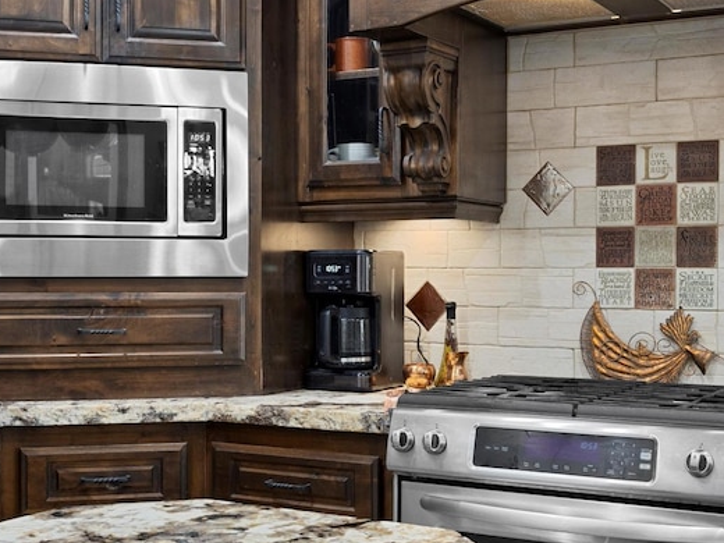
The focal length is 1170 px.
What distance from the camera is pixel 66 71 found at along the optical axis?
10.7 feet

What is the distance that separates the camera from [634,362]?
3.33 m

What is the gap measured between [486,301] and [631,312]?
45cm

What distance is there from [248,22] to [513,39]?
81 centimetres

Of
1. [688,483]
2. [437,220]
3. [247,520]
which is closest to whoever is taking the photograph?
[247,520]

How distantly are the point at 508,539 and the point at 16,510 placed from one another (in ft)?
4.35

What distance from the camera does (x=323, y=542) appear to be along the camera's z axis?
1.48m

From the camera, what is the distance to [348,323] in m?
3.47

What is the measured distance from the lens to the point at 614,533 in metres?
2.53

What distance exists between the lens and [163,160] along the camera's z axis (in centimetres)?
333

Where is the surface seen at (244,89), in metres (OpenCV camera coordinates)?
(-0.34, -0.52, 3.34)

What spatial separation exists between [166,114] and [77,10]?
37 cm

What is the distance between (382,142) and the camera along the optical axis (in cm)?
336

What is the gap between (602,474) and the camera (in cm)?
257

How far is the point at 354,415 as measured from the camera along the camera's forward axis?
2.96 metres

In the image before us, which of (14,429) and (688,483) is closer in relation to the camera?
(688,483)

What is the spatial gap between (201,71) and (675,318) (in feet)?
4.97

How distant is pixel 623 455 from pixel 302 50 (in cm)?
160

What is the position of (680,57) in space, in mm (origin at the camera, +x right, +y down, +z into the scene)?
(902, -606, 3303)

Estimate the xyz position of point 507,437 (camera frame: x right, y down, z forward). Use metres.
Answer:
(0.34, 0.39, 2.70)

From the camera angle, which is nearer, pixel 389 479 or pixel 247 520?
pixel 247 520

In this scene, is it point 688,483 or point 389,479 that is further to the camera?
point 389,479

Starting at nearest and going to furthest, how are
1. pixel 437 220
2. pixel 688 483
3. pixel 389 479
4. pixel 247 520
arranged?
pixel 247 520, pixel 688 483, pixel 389 479, pixel 437 220
